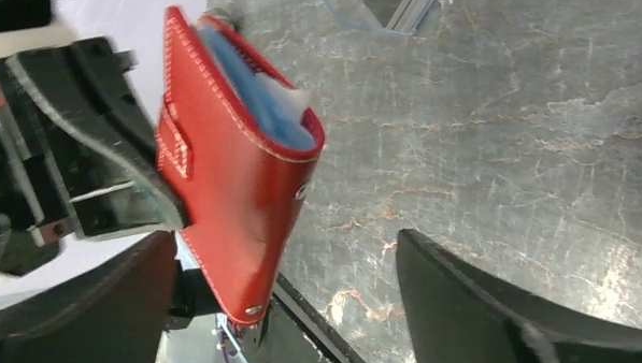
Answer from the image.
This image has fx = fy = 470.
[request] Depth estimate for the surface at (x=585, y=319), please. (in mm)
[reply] 82 millimetres
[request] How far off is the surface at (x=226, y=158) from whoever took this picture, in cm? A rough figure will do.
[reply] 15 centimetres
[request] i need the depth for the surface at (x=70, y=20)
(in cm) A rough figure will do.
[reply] 67 centimetres
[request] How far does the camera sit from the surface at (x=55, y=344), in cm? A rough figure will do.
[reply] 7 centimetres
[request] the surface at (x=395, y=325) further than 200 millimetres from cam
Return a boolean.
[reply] True
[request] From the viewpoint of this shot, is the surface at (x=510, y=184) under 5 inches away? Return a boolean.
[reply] False
